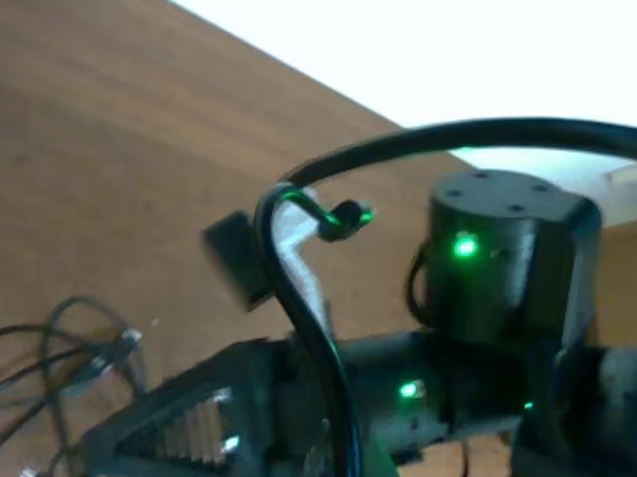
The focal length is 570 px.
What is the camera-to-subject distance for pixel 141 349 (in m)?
0.468

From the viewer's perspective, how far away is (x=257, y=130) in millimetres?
602

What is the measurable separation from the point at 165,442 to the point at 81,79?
1.183 ft

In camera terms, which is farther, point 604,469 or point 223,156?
point 223,156

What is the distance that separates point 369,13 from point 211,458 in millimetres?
477

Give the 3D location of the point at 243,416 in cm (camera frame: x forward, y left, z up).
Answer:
(22.9, 3.0, -7.2)

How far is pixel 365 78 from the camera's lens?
676 mm

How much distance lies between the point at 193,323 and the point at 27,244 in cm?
14.4

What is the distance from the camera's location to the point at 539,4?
0.549 m

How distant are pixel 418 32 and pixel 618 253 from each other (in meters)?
0.711

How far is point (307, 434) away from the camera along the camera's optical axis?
0.217 meters

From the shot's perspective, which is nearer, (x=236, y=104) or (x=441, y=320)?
(x=441, y=320)

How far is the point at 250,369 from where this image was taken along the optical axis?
23.2 centimetres

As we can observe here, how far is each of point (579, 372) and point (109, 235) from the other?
0.373 meters

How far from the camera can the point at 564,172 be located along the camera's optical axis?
34.47 inches

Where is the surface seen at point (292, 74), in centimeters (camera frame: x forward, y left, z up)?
(65.5, 2.8, 18.4)

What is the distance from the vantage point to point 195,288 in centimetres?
51.3

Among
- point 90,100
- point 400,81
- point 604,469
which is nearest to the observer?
point 604,469

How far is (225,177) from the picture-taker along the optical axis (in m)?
0.563

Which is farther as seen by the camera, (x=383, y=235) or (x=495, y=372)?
(x=383, y=235)

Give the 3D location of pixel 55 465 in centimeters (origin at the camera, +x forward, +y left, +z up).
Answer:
(40.9, 18.6, -16.1)

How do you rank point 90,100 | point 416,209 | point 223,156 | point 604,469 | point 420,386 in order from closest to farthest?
point 604,469 < point 420,386 < point 90,100 < point 223,156 < point 416,209

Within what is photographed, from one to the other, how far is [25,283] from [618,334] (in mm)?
976
